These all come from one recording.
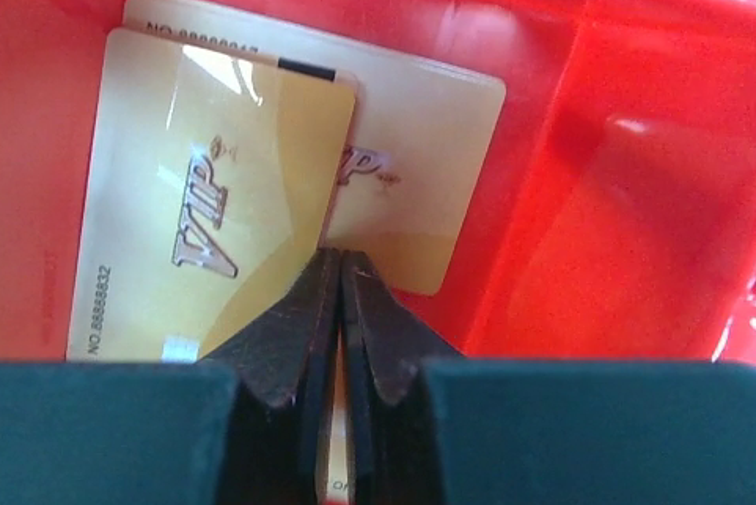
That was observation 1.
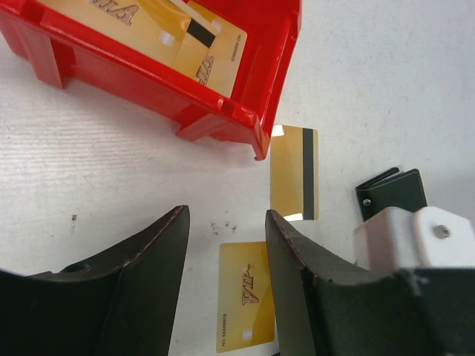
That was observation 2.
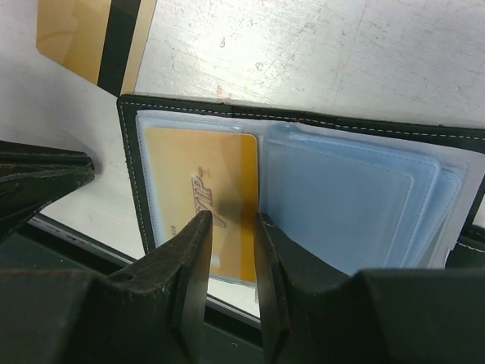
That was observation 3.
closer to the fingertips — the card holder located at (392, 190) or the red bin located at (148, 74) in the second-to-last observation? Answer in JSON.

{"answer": "red bin"}

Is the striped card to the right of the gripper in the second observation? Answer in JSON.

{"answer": true}

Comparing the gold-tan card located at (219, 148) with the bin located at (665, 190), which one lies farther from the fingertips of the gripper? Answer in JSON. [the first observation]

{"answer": "bin"}

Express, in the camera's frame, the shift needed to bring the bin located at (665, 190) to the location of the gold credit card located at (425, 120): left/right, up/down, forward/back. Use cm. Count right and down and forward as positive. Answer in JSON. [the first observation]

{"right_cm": -3.7, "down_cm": -1.6, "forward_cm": 3.7}

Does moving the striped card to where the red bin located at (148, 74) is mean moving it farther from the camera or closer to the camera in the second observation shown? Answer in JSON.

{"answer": "closer"}

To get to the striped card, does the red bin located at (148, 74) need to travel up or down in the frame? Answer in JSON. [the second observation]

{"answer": "down"}

